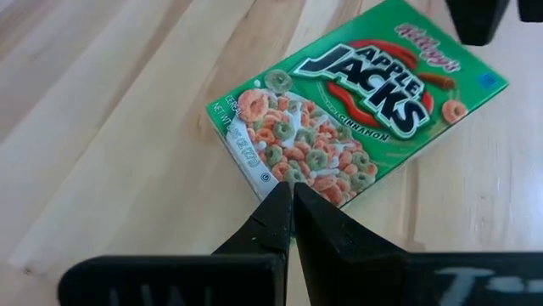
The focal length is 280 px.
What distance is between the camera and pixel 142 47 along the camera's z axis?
0.168 meters

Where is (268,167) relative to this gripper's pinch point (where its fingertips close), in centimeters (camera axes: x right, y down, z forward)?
(-1.1, -1.2, 0.8)

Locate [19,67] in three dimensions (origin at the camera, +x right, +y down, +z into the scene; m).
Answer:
(-0.145, -0.048, 0.157)

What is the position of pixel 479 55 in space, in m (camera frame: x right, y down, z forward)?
(0.137, -0.062, 0.179)

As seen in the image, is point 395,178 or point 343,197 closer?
point 343,197

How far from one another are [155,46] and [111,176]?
8.4 cm

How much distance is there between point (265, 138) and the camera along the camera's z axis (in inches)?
4.84

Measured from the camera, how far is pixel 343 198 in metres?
0.112

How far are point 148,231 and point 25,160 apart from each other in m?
0.074

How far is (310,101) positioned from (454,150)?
0.284 ft

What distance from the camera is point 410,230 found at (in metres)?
0.131

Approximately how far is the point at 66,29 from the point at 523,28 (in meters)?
0.305

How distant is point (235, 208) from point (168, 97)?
7.4cm

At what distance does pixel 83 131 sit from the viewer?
0.143m

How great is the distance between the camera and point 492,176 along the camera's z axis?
0.472 ft

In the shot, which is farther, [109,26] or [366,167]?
[109,26]

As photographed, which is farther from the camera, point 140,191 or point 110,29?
point 110,29

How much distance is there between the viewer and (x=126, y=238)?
0.403ft

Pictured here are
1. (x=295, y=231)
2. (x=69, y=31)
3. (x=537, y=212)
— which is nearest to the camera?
(x=295, y=231)

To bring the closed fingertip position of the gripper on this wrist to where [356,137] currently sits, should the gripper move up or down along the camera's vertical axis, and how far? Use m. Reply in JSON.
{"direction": "up", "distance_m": 0.024}

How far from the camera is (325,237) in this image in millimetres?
65

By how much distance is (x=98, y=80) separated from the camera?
0.514ft

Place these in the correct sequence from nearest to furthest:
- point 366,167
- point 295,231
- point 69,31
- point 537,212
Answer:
point 295,231
point 366,167
point 537,212
point 69,31

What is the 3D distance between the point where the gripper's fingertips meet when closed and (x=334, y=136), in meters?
0.033

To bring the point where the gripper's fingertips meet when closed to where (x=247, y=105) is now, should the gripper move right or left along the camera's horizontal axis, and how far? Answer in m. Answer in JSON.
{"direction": "left", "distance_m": 0.021}

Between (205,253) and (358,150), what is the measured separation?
8.1 cm

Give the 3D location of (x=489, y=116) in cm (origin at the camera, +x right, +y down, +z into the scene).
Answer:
(12.8, -2.0, 16.0)
